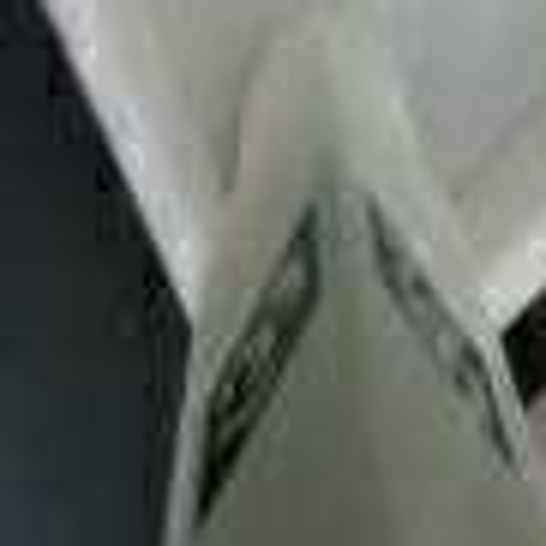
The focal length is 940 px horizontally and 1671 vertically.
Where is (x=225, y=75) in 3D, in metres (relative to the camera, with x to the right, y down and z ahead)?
(-0.009, -0.022, 0.184)

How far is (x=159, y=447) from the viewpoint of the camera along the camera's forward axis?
205 mm

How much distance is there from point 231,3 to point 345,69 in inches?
1.54

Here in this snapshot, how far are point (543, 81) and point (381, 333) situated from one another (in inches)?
4.27

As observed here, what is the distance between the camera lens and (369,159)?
4.92 inches

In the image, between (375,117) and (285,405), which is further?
(375,117)

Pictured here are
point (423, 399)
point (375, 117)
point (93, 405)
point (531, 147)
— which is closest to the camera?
point (423, 399)

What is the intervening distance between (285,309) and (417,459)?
34 mm

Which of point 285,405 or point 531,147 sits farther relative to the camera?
point 531,147

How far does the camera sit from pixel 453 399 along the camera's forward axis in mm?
94

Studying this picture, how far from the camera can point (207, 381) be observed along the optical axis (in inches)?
4.88

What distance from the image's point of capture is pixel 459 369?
10.3 cm

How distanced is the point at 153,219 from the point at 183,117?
0.87 inches

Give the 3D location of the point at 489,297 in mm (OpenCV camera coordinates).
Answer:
(39, 2, 168)

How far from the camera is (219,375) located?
0.120 m

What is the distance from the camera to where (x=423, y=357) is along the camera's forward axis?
9.4 centimetres

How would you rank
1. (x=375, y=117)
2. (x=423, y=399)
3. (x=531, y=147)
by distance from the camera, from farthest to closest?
(x=531, y=147) → (x=375, y=117) → (x=423, y=399)

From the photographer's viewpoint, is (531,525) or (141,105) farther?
(141,105)

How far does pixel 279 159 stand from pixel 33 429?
3.41 inches

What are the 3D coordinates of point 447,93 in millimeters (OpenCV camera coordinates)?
(34, -20, 184)

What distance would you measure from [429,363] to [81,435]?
12.4 centimetres

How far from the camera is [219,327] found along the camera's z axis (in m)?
0.128

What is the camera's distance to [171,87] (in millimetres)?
181
